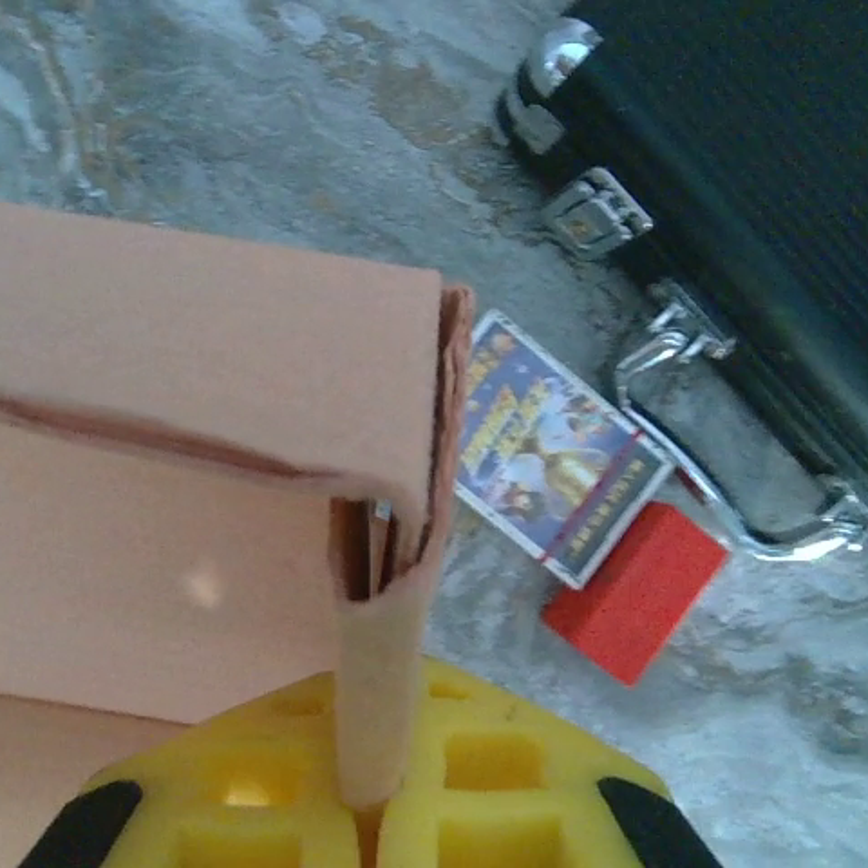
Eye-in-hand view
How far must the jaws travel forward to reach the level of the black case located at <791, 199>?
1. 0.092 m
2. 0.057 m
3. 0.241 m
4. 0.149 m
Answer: 4.
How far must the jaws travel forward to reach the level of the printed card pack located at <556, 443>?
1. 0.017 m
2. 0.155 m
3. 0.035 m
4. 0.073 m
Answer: 2.
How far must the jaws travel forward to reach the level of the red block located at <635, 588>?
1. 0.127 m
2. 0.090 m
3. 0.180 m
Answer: 1.
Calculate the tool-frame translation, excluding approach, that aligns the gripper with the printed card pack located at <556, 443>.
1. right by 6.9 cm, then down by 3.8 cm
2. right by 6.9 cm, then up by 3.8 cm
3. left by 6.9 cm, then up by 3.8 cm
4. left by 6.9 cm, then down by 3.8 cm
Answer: 1.
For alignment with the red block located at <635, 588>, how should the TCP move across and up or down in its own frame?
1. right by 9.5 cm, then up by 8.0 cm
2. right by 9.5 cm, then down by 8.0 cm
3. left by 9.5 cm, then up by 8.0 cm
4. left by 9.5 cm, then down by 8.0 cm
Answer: 2.
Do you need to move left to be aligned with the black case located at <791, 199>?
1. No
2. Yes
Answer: 1.
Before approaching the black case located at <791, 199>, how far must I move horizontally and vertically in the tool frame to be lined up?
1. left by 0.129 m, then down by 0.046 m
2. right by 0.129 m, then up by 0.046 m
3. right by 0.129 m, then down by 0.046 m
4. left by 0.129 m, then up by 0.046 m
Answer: 2.
